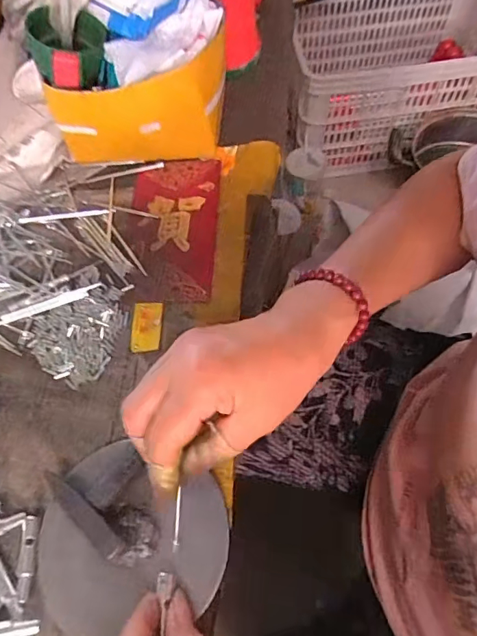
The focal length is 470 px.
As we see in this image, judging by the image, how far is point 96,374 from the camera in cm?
38.0

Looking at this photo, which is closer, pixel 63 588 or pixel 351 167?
pixel 63 588

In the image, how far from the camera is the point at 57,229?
455 millimetres

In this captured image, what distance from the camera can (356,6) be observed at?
1.221 metres

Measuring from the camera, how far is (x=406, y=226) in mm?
371

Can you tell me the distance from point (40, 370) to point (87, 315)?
0.059m

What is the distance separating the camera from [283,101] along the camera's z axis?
1.023 meters

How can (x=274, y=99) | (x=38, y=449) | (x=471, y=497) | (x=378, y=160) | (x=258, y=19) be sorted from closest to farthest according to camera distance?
(x=471, y=497)
(x=38, y=449)
(x=258, y=19)
(x=274, y=99)
(x=378, y=160)

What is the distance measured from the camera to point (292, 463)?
49.8 cm

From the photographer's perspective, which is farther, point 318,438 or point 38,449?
point 318,438

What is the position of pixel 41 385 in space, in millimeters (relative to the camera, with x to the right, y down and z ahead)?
(-161, 55, 382)

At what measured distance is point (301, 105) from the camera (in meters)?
1.053

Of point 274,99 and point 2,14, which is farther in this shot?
point 274,99

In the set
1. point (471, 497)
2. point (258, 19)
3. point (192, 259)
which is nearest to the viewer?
point (471, 497)

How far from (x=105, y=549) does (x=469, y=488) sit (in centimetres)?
23.5

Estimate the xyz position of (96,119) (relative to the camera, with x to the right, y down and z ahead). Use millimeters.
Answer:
(-133, -185, 436)

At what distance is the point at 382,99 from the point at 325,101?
0.134 m

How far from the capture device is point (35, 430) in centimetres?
36.4

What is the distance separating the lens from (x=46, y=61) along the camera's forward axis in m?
0.397

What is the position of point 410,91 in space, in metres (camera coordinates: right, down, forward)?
(0.390, -0.515, 1.062)

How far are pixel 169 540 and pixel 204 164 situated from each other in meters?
0.346

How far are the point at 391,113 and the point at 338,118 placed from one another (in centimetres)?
12.7

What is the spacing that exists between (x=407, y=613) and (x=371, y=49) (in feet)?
4.619
